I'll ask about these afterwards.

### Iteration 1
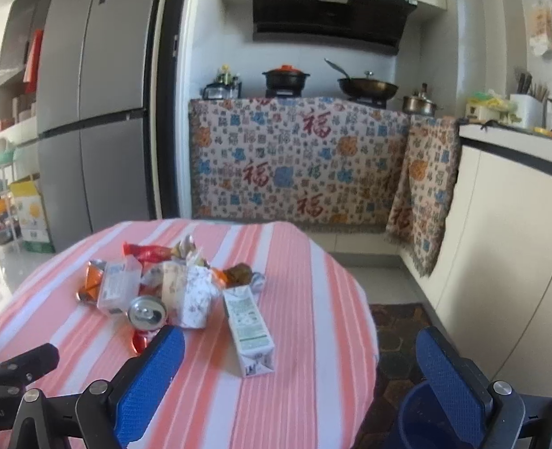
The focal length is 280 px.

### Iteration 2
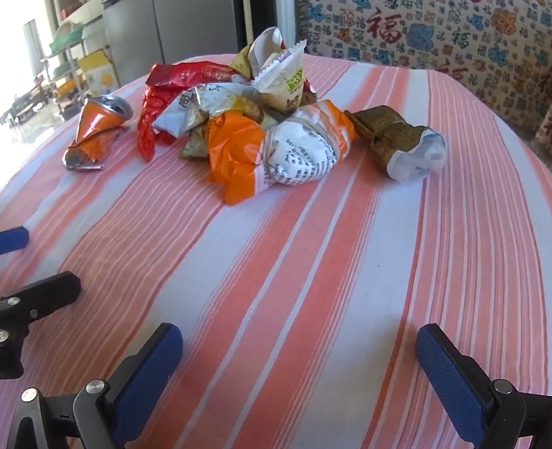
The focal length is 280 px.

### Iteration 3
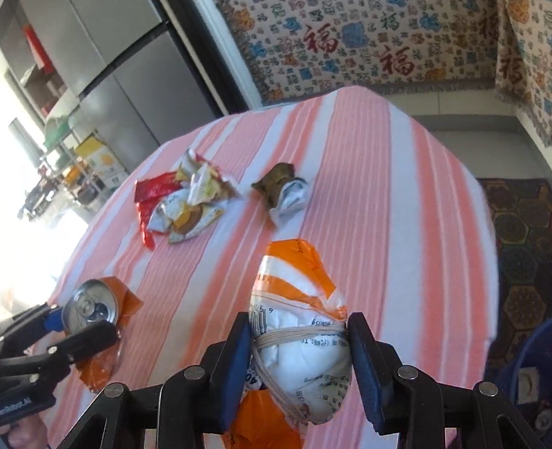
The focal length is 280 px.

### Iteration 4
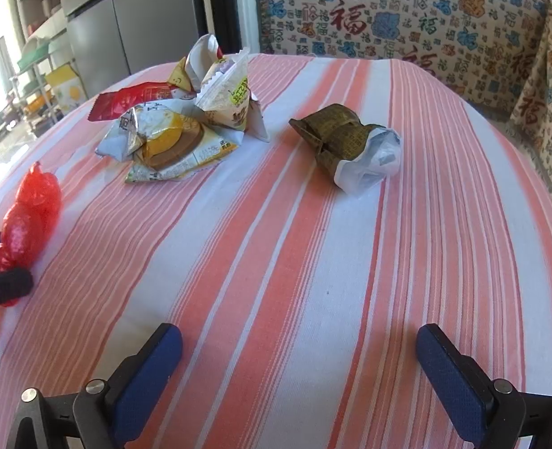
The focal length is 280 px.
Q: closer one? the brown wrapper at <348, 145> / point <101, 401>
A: point <101, 401>
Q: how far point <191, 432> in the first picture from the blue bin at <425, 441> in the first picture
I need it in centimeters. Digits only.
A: 63.4
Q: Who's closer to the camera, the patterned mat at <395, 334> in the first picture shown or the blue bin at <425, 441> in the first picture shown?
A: blue bin
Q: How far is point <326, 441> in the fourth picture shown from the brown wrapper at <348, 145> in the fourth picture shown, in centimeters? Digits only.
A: 14.0
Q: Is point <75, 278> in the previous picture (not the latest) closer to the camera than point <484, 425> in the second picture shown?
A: no
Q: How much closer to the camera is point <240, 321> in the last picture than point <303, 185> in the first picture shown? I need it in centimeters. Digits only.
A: 106.3
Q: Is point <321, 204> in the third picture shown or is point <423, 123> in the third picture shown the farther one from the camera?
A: point <423, 123> in the third picture shown
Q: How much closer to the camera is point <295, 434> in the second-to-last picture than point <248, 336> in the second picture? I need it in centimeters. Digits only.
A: 2.6
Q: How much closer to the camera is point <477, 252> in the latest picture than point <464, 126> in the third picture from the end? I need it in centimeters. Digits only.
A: 9.0
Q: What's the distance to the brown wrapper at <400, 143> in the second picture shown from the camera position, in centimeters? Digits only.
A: 15.2
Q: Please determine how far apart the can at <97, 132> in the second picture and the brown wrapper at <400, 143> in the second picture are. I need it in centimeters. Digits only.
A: 24.1
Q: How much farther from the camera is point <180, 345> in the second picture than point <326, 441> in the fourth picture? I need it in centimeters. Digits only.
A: 2.7
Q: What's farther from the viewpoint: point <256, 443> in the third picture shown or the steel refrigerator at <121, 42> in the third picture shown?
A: steel refrigerator at <121, 42> in the third picture shown
